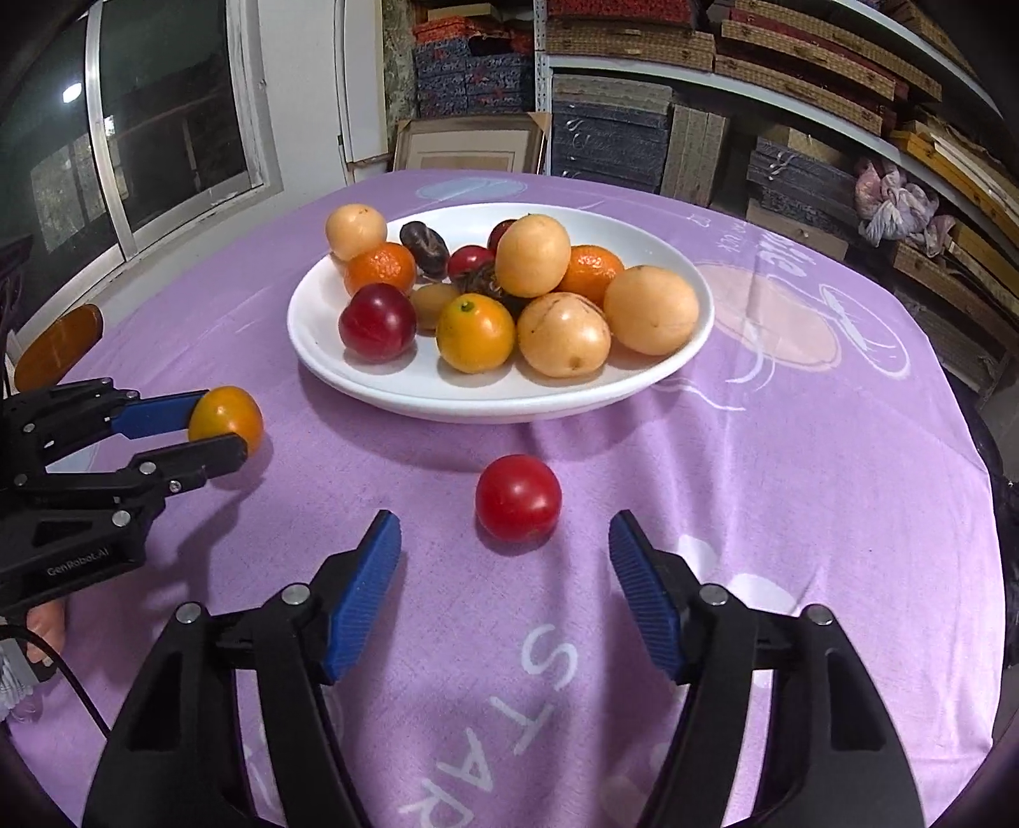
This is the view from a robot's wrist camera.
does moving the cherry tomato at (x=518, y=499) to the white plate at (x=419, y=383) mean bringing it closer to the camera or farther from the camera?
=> farther
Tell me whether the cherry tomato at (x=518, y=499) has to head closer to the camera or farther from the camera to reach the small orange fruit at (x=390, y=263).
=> farther
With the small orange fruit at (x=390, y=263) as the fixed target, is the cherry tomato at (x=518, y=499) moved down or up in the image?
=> up
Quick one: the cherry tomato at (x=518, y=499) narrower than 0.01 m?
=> No.
